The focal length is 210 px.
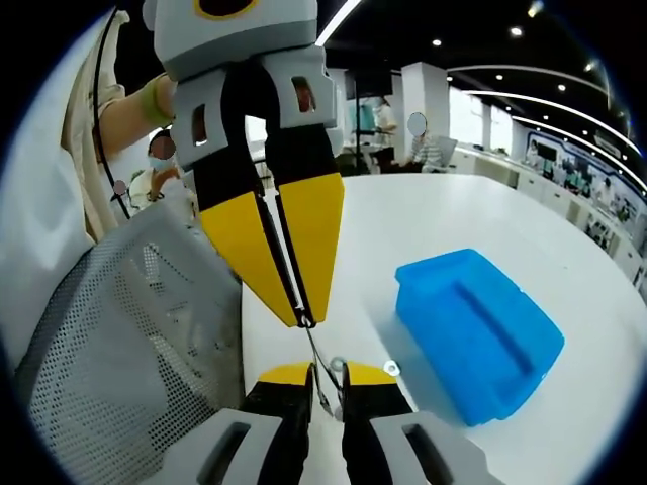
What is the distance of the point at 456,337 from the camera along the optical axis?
177 millimetres

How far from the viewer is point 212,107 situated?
0.059 m

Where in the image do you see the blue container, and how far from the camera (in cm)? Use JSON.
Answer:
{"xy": [475, 333], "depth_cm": 17.7}

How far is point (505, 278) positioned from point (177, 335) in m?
0.333

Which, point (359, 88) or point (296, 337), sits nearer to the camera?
point (296, 337)

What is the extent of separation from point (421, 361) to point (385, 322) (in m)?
0.057

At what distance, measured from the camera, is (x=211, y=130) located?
0.062 meters

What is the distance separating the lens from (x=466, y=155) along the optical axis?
92.13 inches

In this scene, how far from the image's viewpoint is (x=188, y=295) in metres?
0.186

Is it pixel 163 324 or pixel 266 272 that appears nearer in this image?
pixel 266 272

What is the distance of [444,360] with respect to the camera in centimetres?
14.2

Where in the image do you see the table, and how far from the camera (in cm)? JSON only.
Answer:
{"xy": [425, 212], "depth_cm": 43.7}

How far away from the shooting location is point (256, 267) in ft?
0.210

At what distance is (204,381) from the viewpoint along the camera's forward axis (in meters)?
0.149

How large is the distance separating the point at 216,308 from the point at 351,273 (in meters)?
0.175

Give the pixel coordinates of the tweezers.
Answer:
[311, 349]

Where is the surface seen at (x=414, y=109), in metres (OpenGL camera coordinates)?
(1.693, 2.850, -3.079)

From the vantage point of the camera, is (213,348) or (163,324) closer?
(163,324)

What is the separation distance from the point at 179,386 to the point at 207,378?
0.034m

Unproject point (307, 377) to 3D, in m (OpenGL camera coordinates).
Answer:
(-0.008, -0.053, -0.085)
